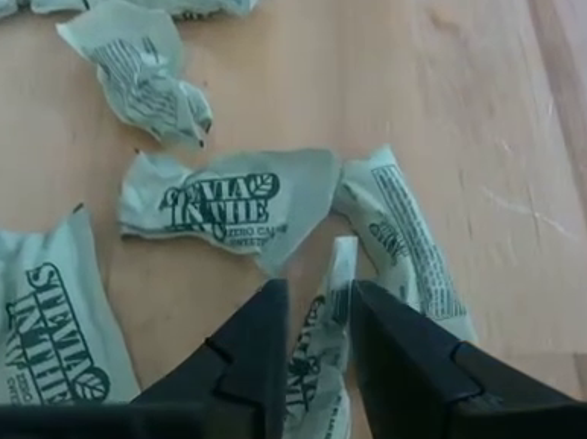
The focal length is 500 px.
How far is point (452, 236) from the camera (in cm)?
13.2
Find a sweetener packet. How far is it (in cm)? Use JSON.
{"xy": [250, 202], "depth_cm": 11.9}
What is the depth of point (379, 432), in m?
0.087
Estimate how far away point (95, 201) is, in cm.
12.6
